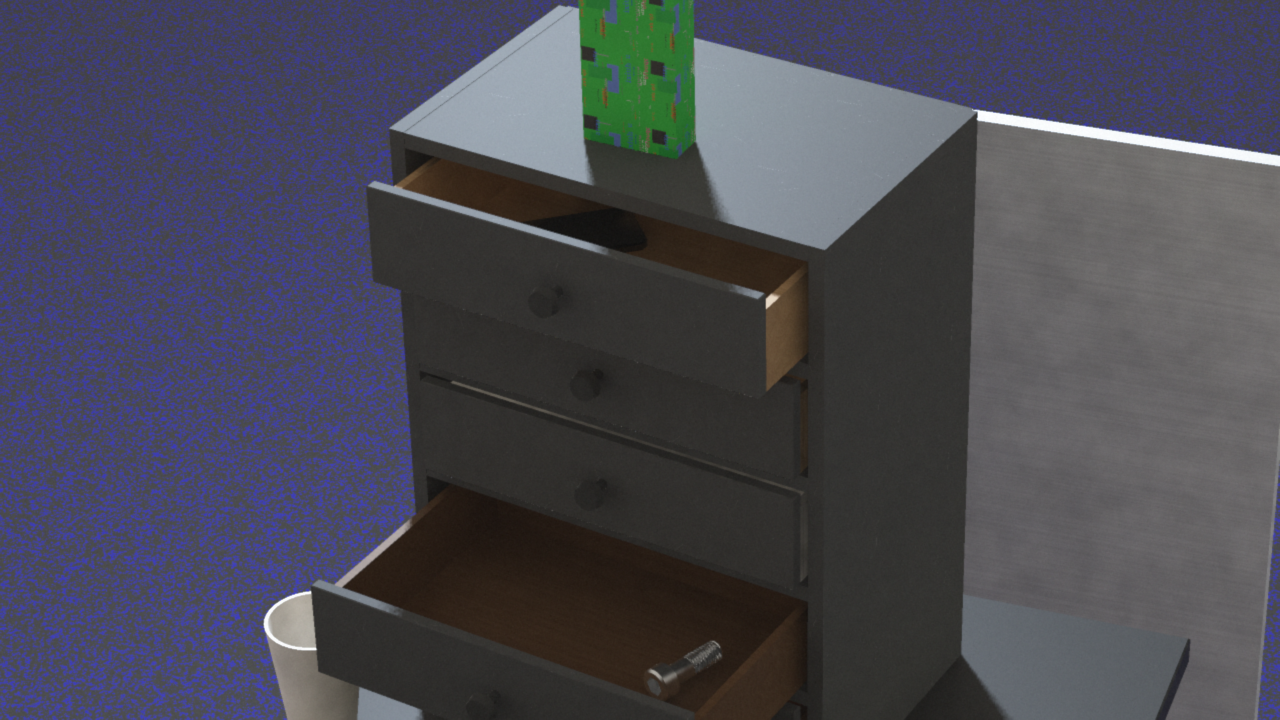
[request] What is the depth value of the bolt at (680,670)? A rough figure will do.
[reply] Estimated at 3.1 m.
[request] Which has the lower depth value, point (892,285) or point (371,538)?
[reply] Point (892,285) is the nearer one.
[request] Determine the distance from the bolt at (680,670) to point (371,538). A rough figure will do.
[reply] Approximately 2.1 m.
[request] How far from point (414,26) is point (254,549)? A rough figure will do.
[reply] Looks like 1.7 m.
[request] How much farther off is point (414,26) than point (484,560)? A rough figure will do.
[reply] Around 3.3 m, I think.
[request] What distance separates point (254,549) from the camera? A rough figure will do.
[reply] Around 5.1 m.
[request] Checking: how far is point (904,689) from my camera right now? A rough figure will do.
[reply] 3.2 m or so.
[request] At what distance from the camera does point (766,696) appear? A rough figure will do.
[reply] Estimated at 3.0 m.
